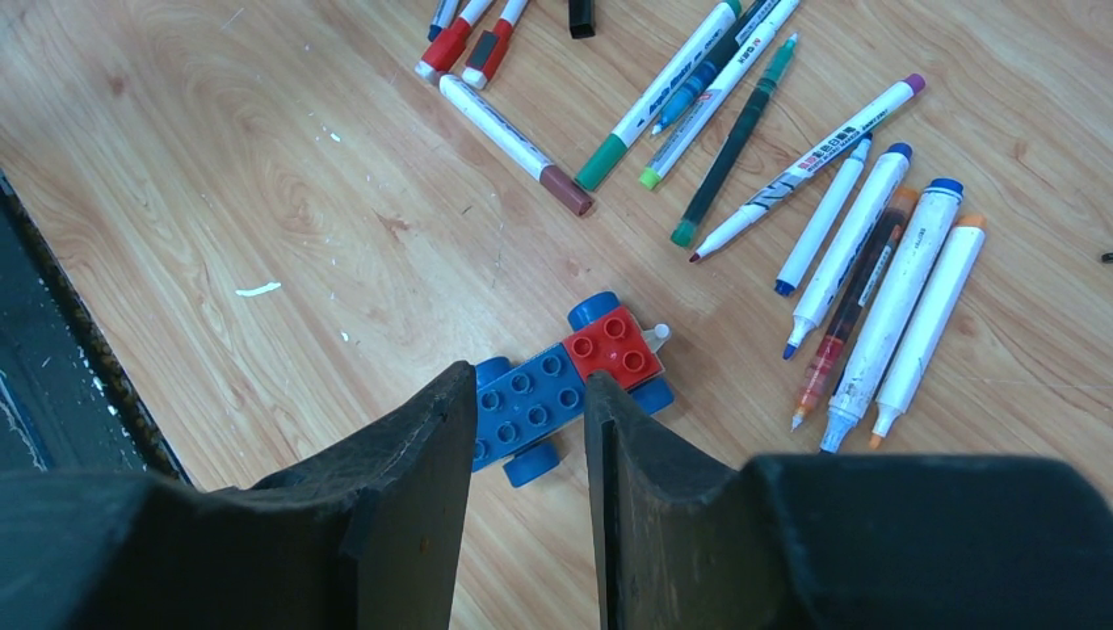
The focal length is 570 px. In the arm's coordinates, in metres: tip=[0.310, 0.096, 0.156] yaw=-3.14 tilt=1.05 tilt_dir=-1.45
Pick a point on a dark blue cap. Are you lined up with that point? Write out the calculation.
Dark blue cap: at (944, 183)
Spot straight below the gripper: (602, 391)
Offset right in the picture ≈ 0.157 m
Offset up in the picture ≈ 0.088 m
Picture right, in the arm's axes = (cos(yaw), sin(yaw)) = (cos(-3.14), sin(-3.14)) = (-1.000, -0.002)
Picture up, in the arm's axes = (-sin(yaw), cos(yaw)) = (0.002, -1.000)
Move = offset right × picture right + offset up × picture up = 0.157 × (-1.000, -0.002) + 0.088 × (0.002, -1.000) = (-0.157, -0.088) m
Target = tip + move = (0.310, 0.096) + (-0.157, -0.088) = (0.153, 0.008) m
Distance to move = √((-0.157)² + (-0.088)²) = 0.180 m
Lined up (within 0.02 m)? 0.180 ≥ 0.02, so no
